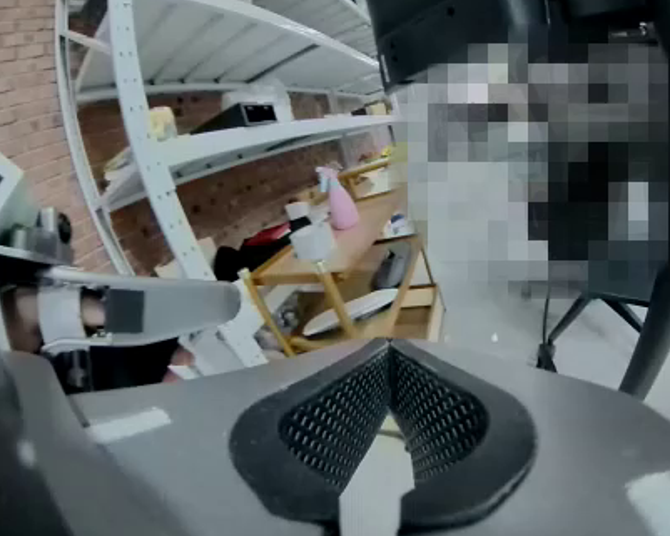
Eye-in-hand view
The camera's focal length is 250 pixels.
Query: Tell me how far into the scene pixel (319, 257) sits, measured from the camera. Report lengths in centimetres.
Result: About 63.0 centimetres
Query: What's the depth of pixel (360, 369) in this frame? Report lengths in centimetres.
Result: About 9.5 centimetres
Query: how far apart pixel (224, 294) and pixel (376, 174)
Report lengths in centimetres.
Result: About 143.5 centimetres
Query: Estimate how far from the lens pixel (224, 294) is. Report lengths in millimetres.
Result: About 157 millimetres
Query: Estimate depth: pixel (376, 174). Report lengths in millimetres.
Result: About 1434 millimetres
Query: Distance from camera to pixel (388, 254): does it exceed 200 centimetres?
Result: No
